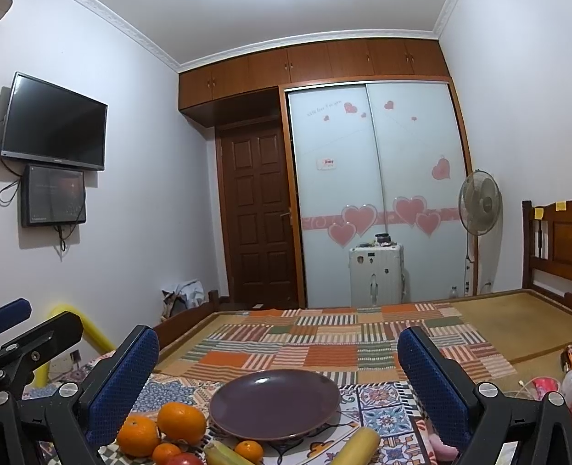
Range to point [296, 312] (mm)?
around 1462 mm

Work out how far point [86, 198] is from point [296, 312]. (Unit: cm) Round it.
around 138 cm

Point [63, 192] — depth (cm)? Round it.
around 111 cm

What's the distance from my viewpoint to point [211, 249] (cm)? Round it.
around 300 cm

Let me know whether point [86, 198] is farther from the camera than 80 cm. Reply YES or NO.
YES

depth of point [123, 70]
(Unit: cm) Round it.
around 162 cm

